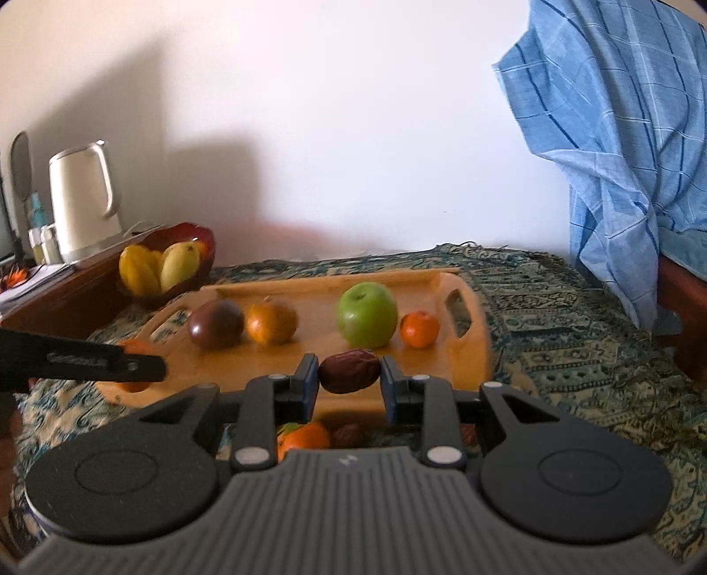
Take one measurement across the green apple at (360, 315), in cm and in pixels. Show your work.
Actual size ≈ 5.4 cm
Edge pixels: (337, 315), (397, 315)
Size in pixels = 397 - 337 = 60 px
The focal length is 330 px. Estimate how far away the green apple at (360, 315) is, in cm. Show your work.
Depth = focal length * actual size / size in pixels = 330 * 5.4 / 60 = 29.7 cm
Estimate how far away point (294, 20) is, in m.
0.559
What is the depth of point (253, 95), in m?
0.640
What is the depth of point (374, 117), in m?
0.628
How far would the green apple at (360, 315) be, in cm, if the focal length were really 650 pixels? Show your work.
Depth = focal length * actual size / size in pixels = 650 * 5.4 / 60 = 58.5 cm
